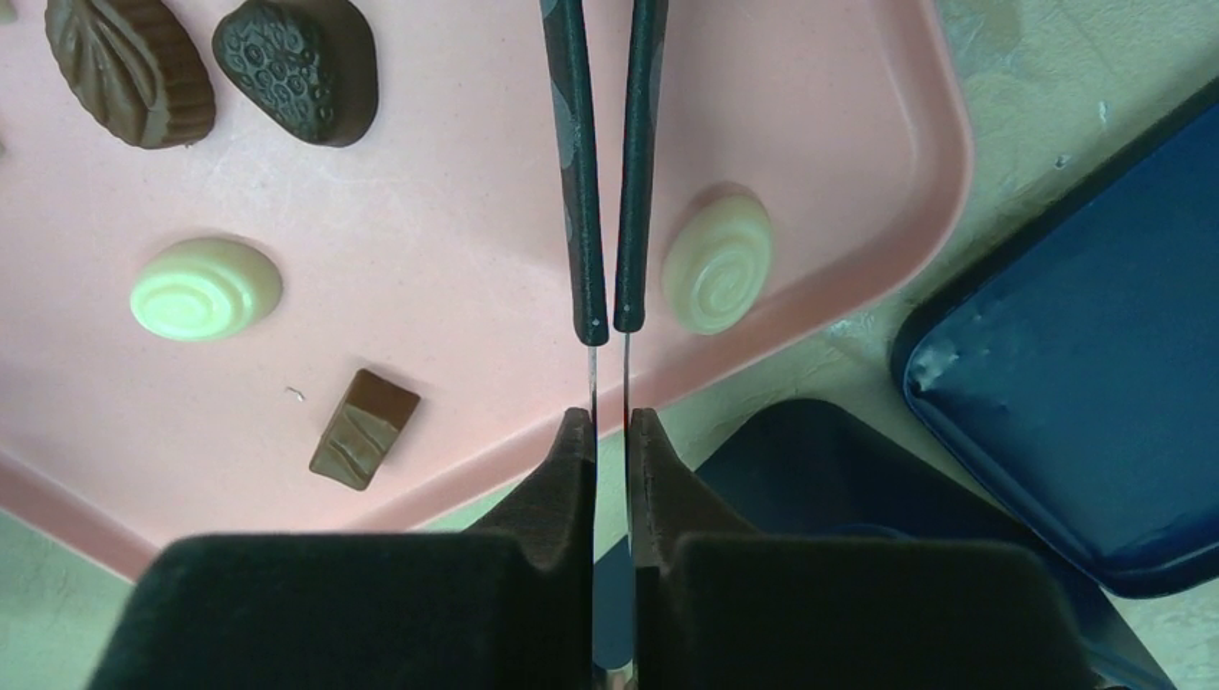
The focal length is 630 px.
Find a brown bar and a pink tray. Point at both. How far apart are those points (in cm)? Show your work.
Brown bar: at (378, 406), depth ~ 18.4 cm
Pink tray: at (158, 430), depth ~ 20.1 cm
Offset in the image plane ~ 8.0 cm
Depth offset = 20.1 - 18.4 = 1.7 cm
Straight-line distance = sqrt(offset in the image plane**2 + depth offset**2) = sqrt(8.0**2 + 1.7**2) = 8.2 cm
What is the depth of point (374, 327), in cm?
18.1
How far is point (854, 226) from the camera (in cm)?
16.4
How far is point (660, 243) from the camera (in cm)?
16.7
